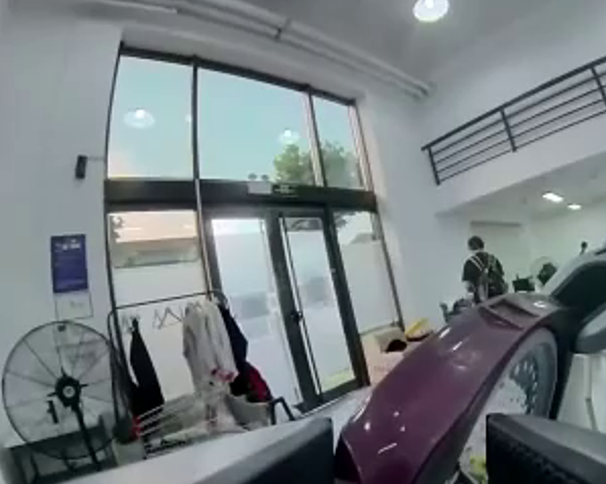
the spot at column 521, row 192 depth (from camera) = 4.10 metres.
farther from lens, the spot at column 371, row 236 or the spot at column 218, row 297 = The spot at column 371, row 236.
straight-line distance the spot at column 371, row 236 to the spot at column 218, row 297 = 2.36 metres.
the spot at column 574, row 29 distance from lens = 2.78 metres.
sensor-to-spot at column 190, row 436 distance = 2.20 metres.
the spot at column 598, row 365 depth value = 1.87 metres.
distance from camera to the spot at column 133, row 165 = 3.13 metres.
